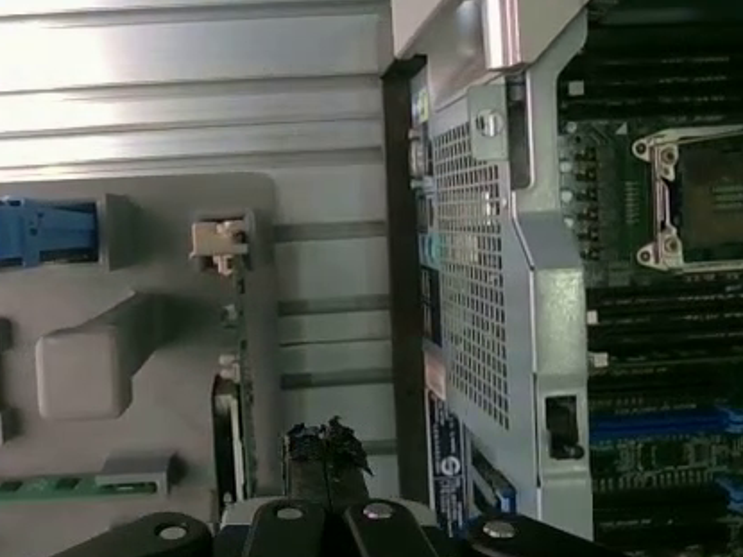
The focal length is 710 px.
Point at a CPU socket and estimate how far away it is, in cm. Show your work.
Pixel: (731, 183)
Edge pixels: (723, 126), (728, 269)
Size in pixels = √((728 - 723)² + (269 - 126)²) = 143 px
Actual size ≈ 7.5 cm
Distance from the camera = focal length · actual size / size in pixels = 710 · 7.5 / 143 = 37.2 cm
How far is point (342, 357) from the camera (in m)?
0.383
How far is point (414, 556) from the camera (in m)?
0.095
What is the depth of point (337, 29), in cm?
37.5
